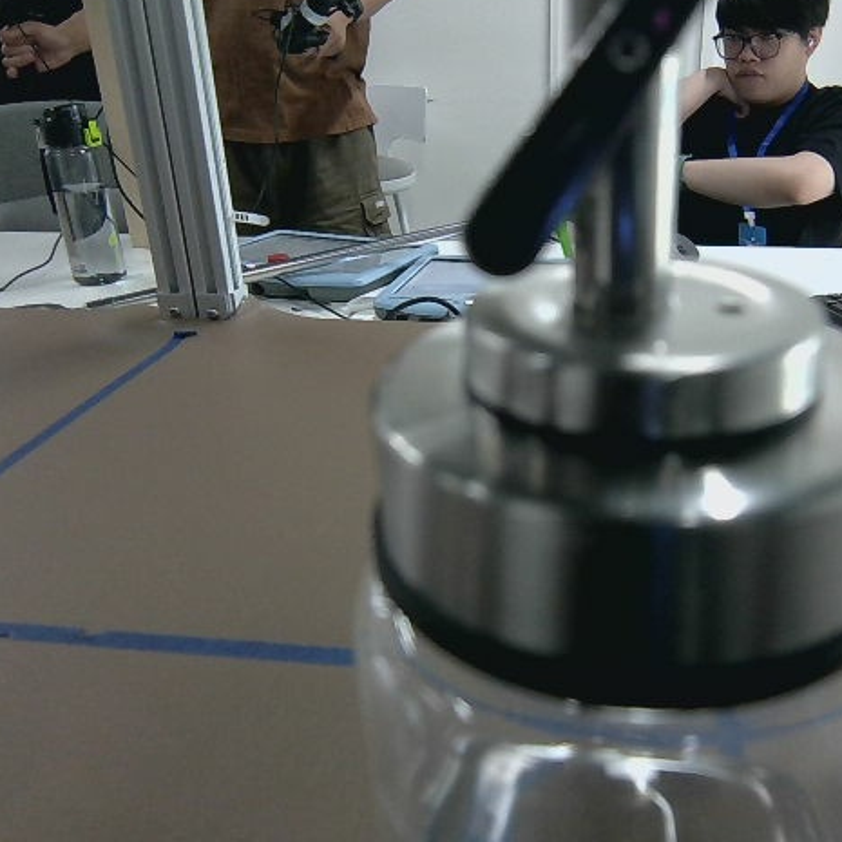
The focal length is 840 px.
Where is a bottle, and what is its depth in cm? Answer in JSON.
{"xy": [69, 136], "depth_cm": 108.7}
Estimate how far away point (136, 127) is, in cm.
63.0
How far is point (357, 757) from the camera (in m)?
0.289
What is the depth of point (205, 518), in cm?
42.8
